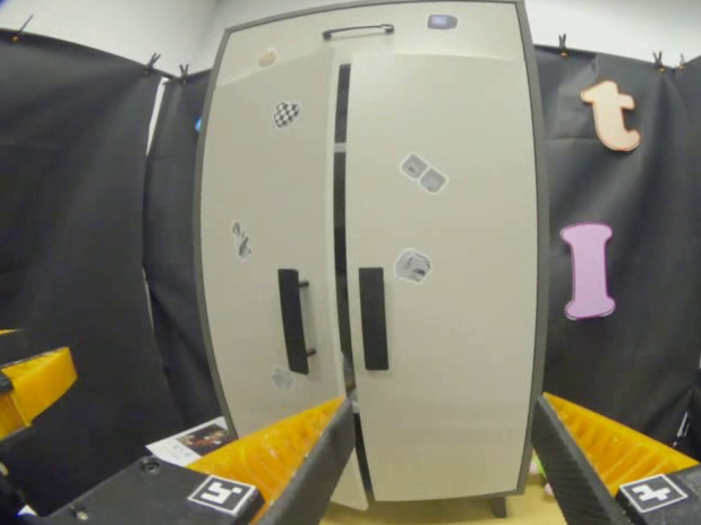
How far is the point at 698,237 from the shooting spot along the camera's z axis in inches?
29.43

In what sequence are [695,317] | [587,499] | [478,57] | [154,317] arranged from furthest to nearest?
1. [154,317]
2. [695,317]
3. [478,57]
4. [587,499]

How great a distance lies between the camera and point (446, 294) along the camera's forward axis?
441 millimetres

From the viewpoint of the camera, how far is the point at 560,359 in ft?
2.99

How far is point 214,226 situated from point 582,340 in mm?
1011

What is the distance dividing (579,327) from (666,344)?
339 mm

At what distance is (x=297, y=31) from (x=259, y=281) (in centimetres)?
47.1

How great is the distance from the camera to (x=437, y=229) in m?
0.43

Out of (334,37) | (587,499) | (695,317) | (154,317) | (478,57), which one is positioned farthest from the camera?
(154,317)

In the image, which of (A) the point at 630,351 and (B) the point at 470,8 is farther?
(A) the point at 630,351

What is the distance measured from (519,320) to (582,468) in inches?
15.62

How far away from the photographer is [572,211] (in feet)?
2.96

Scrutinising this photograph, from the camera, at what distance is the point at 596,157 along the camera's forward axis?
0.87 meters

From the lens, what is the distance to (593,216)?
34.60 inches

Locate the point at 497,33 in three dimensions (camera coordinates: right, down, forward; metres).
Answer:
(0.201, -0.409, 0.424)

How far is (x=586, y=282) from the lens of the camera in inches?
35.00

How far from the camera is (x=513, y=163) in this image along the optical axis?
0.42 metres

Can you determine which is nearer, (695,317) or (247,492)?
(247,492)

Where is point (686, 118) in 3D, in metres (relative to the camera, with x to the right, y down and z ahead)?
(1.086, -0.580, 0.729)

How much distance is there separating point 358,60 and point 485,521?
0.92 metres

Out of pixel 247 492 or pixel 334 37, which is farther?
pixel 334 37

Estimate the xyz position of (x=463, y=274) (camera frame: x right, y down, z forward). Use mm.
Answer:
(140, 17, 436)

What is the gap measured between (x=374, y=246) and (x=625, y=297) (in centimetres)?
88.9
